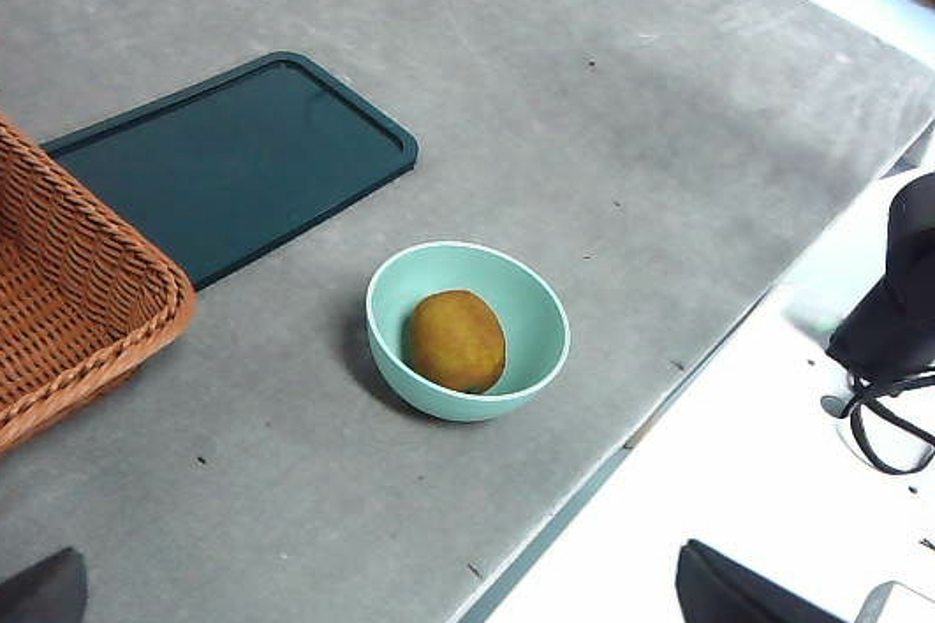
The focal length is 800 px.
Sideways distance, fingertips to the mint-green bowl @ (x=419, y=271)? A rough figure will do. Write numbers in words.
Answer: Right two centimetres
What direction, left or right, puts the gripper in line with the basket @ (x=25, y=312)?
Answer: Left
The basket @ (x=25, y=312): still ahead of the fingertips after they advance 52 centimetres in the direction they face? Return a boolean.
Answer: False
